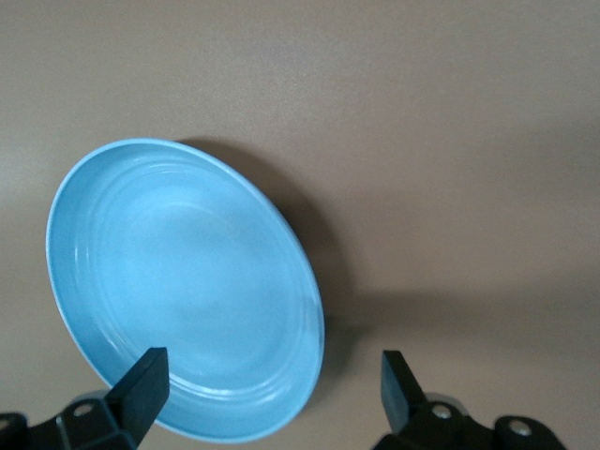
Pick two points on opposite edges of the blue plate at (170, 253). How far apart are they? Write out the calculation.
True size: about 19.8 cm
Edges: (69, 173), (302, 406)
Apparent size = sqrt((302 - 69)^2 + (406 - 173)^2) = 330 px
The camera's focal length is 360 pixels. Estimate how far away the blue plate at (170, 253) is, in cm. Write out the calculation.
Depth = focal length * true size / apparent size = 360 * 19.8 / 330 = 21.6 cm
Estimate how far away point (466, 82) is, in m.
0.156
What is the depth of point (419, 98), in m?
0.164
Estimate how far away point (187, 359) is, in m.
0.248
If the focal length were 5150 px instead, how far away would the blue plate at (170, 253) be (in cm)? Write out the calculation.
Depth = focal length * true size / apparent size = 5150 * 19.8 / 330 = 309.0 cm
